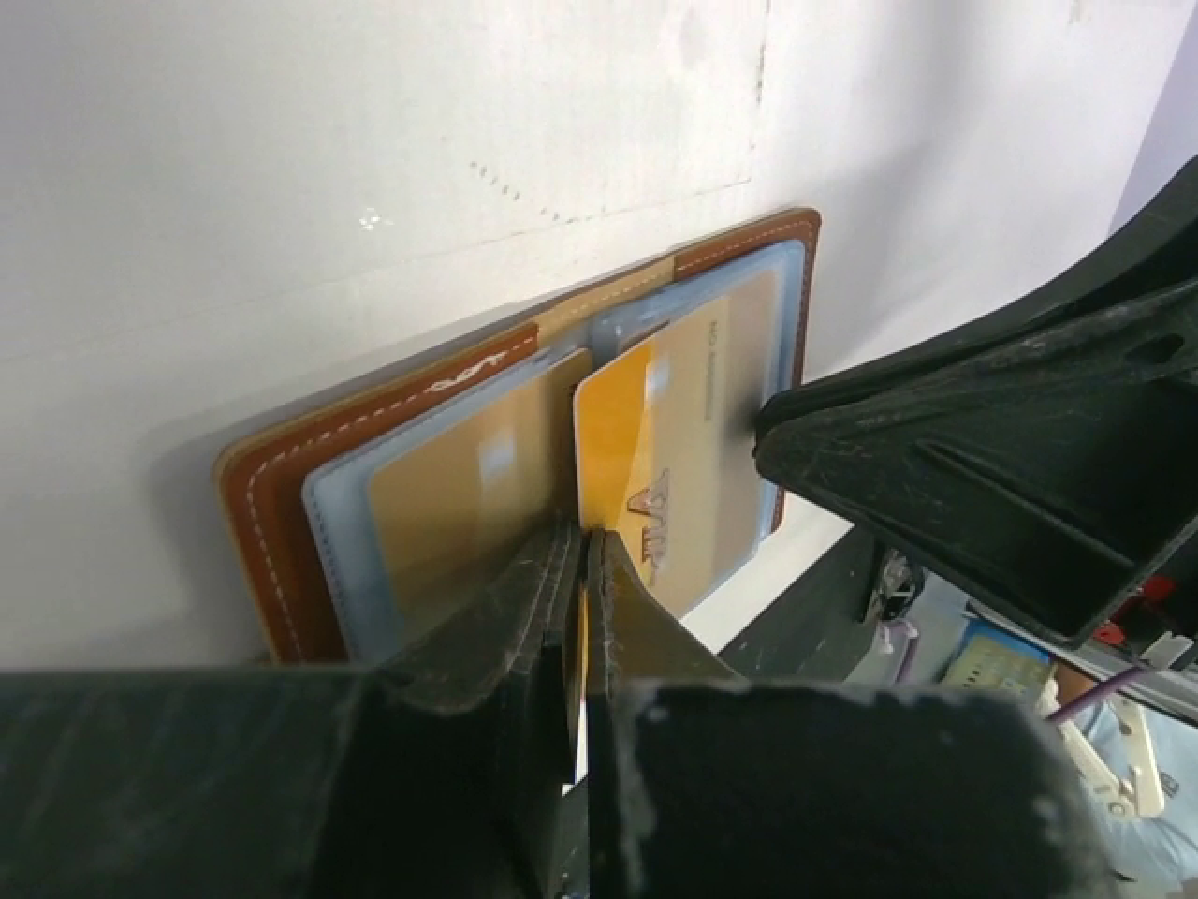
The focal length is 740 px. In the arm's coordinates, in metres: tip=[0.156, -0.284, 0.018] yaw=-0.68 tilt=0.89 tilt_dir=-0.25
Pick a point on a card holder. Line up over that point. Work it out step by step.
Card holder: pixel (259, 472)
Where the gripper would land: (540, 510)
Gap right in the picture ≈ -0.055 m
Gap up in the picture ≈ 0.040 m
Picture right, in the arm's axes = (cos(yaw), sin(yaw)) = (cos(-0.68), sin(-0.68)) = (0.778, -0.629)
Picture up, in the arm's axes = (-sin(yaw), cos(yaw)) = (0.629, 0.778)
Move = gap right · picture right + gap up · picture up = -0.055 · (0.778, -0.629) + 0.040 · (0.629, 0.778) = (-0.018, 0.066) m
New position = tip + move = (0.156, -0.284) + (-0.018, 0.066) = (0.138, -0.218) m
Length of the move = √((-0.018)² + 0.066²) = 0.068 m
Lined up already (within 0.02 m)? 0.068 ≥ 0.02, so no
